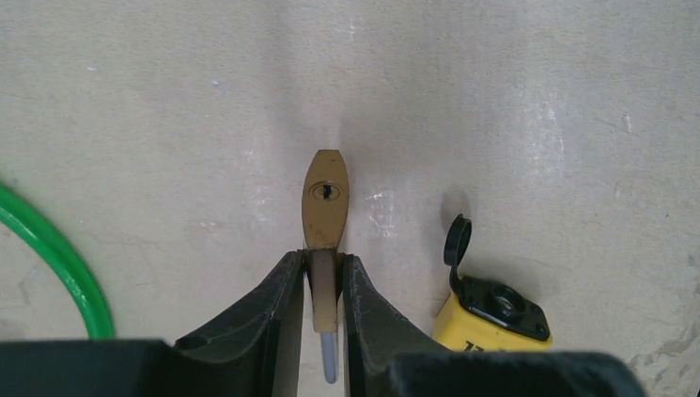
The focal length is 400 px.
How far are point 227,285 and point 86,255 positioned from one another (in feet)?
0.268

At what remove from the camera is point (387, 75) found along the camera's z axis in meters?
0.169

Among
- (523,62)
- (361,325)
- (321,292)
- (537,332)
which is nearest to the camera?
(361,325)

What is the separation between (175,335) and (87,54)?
16.3 centimetres

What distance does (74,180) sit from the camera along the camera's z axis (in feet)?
0.668

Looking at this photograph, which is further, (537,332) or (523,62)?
(537,332)

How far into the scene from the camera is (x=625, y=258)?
0.644 ft

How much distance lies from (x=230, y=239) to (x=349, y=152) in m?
0.079

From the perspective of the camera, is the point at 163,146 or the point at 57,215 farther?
the point at 57,215

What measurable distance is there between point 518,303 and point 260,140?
144 mm

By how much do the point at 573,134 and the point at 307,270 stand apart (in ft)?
0.420

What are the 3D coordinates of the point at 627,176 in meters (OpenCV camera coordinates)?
(0.123, -0.010, 0.179)

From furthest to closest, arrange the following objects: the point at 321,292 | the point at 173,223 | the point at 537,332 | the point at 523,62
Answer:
the point at 173,223 > the point at 537,332 > the point at 523,62 > the point at 321,292

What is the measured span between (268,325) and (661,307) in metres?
0.217

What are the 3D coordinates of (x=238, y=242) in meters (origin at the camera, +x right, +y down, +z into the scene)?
(-0.059, 0.023, 0.211)

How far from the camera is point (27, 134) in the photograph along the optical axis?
19.5 cm

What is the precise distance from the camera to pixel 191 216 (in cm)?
20.7

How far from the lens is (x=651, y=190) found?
18.1 cm

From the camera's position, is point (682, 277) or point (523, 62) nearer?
point (523, 62)

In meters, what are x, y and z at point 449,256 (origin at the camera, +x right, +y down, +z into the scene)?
(0.044, 0.026, 0.179)

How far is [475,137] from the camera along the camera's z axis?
177 mm

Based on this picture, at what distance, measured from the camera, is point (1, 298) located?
0.799ft

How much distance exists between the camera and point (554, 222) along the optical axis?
19.1 centimetres
